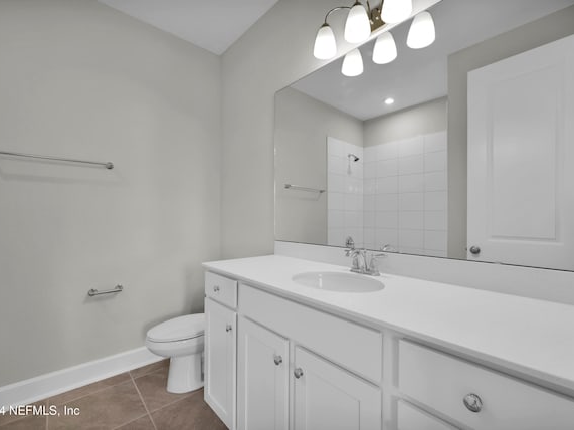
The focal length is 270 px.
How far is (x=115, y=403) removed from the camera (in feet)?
5.27

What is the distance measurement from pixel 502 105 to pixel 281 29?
4.82 ft

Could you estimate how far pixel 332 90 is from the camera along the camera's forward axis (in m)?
1.55

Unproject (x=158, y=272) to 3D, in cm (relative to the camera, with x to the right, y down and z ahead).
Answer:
(-99, 45, 213)

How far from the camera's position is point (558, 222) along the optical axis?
0.84m

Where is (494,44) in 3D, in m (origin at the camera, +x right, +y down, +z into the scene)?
(0.73, -0.60, 0.96)

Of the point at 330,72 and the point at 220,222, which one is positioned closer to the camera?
the point at 330,72

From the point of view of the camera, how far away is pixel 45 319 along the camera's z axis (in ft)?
5.56

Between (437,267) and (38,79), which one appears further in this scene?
(38,79)

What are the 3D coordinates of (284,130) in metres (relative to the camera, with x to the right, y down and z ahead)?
(-0.01, -0.57, 1.83)

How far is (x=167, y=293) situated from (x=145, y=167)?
3.26 ft

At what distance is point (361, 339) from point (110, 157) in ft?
6.54

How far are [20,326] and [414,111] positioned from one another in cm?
241

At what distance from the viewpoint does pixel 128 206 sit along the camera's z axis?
2.00 meters

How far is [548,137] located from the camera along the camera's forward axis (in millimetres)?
838

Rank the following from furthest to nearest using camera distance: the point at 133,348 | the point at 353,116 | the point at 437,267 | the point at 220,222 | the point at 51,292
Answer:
the point at 220,222
the point at 133,348
the point at 51,292
the point at 353,116
the point at 437,267

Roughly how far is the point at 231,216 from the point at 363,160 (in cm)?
132

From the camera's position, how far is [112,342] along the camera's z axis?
6.32ft

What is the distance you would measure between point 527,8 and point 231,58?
6.66 ft

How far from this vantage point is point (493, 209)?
37.5 inches

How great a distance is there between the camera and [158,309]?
84.0 inches

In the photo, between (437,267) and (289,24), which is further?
(289,24)

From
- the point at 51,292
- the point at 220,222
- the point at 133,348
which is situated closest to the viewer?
the point at 51,292
